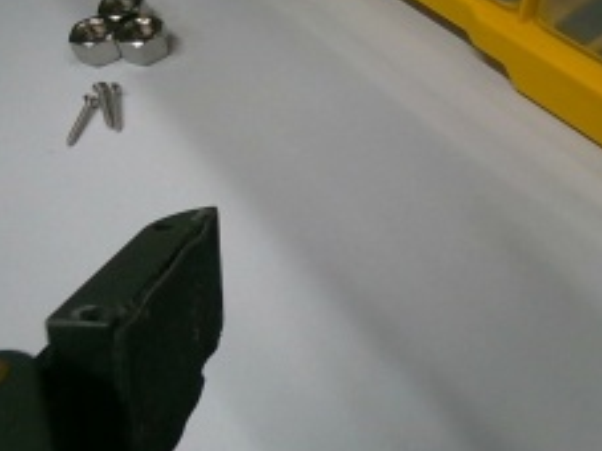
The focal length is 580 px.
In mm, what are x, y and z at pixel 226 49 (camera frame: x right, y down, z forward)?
(-34, -83, 272)

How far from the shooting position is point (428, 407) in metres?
0.167

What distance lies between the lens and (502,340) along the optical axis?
0.573 feet

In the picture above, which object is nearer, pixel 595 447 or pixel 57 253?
pixel 595 447

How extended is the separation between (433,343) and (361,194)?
0.207 ft

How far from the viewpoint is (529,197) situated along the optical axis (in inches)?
7.96

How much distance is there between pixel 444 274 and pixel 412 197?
34 millimetres

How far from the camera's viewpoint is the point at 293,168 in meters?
0.226

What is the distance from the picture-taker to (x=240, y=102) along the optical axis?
0.822 feet

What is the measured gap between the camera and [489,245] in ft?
0.637

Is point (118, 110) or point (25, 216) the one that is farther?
point (118, 110)

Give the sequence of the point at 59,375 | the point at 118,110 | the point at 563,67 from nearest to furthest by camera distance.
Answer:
the point at 59,375
the point at 563,67
the point at 118,110

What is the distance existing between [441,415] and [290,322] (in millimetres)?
55

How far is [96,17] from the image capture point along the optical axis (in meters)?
0.273

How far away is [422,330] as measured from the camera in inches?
7.13

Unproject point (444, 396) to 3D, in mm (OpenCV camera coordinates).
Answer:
(43, 50, 169)

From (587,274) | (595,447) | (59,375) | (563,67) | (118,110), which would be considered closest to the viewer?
(59,375)

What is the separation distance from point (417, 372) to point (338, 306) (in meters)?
0.033

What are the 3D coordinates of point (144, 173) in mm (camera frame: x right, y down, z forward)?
(-60, -21, 234)

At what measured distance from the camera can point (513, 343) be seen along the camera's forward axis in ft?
0.570

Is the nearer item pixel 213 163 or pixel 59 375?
pixel 59 375

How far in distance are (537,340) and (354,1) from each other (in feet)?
0.619

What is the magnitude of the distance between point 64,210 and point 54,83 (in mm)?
77
